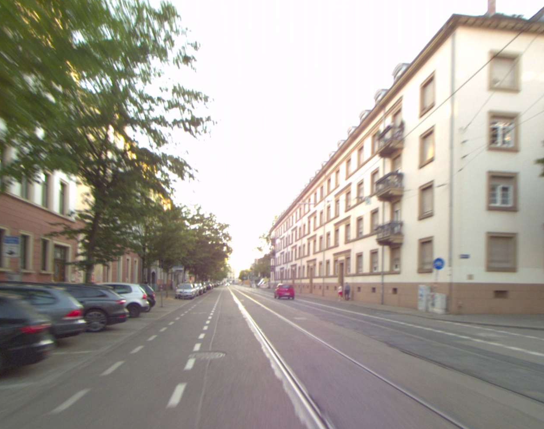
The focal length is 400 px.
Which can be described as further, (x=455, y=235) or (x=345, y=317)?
(x=455, y=235)

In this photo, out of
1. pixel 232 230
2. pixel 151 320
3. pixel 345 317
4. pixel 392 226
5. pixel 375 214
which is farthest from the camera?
pixel 232 230

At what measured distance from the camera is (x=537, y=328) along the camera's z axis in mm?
14691

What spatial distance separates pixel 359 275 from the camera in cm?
3406

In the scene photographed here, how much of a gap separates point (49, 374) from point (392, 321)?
13.8 meters

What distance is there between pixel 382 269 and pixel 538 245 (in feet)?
34.7

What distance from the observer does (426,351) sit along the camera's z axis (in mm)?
9289

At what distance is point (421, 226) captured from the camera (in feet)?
78.2

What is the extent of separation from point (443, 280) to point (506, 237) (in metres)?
3.82

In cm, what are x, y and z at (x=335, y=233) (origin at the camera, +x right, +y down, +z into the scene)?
(698, 228, 4325)

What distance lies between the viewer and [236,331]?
499 inches

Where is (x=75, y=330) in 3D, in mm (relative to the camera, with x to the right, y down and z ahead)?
(-4590, 2738, 9098)

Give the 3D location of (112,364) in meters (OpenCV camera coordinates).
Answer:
(-3.26, 3.09, 7.79)

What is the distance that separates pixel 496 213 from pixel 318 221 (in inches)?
1235

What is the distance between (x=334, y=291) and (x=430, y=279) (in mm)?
20510

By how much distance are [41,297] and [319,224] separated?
4333 centimetres

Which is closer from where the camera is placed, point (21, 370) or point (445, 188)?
point (21, 370)

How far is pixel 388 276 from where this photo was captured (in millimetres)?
27897

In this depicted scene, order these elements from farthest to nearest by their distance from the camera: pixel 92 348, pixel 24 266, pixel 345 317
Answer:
pixel 24 266 > pixel 345 317 > pixel 92 348

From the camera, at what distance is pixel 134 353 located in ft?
30.2

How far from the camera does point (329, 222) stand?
150ft

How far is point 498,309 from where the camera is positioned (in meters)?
19.7
